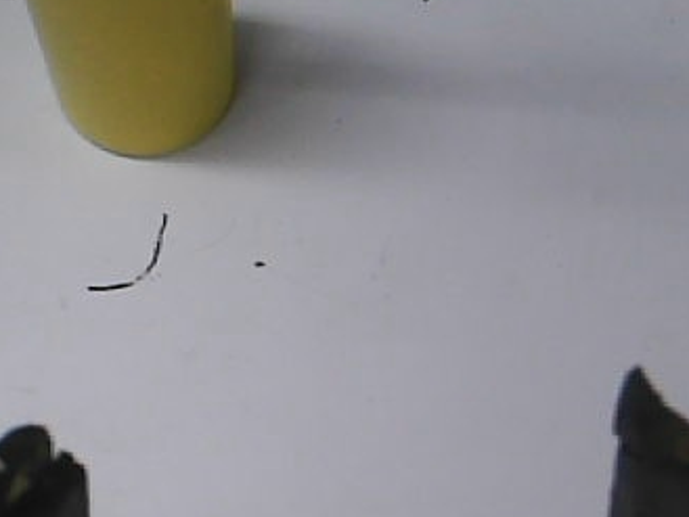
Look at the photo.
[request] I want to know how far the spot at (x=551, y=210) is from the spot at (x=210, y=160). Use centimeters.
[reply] Around 12.1 cm.
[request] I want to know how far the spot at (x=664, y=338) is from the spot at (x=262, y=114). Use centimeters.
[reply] Around 15.8 cm.
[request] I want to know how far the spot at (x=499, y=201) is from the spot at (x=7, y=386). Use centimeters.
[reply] Around 17.5 cm.
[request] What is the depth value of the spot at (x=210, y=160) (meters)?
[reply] Around 0.360 m.
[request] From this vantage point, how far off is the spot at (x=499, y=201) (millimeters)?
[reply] Around 363 mm.
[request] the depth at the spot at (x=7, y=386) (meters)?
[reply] Around 0.323 m.
